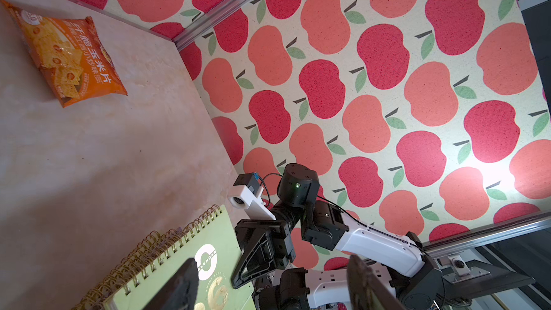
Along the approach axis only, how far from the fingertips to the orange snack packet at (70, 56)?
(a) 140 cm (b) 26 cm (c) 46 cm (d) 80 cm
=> b
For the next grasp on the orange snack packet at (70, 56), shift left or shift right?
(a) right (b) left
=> b
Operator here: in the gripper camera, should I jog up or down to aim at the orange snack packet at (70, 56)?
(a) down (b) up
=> b
